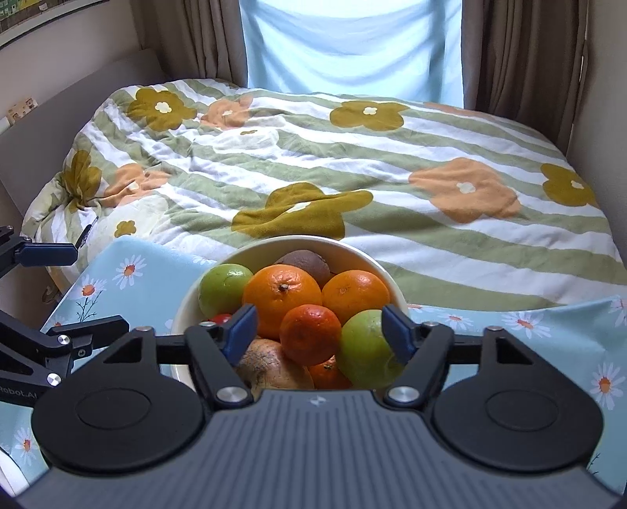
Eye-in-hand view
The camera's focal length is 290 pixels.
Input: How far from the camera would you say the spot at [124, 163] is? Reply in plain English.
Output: Roughly 0.842 m.
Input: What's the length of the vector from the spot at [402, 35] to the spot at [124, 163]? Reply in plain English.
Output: Roughly 1.268 m in a straight line.
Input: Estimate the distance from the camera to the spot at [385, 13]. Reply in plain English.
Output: 0.985 m, roughly.
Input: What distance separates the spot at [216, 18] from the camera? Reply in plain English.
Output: Its depth is about 1.056 m.
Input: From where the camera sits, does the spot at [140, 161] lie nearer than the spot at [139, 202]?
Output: No
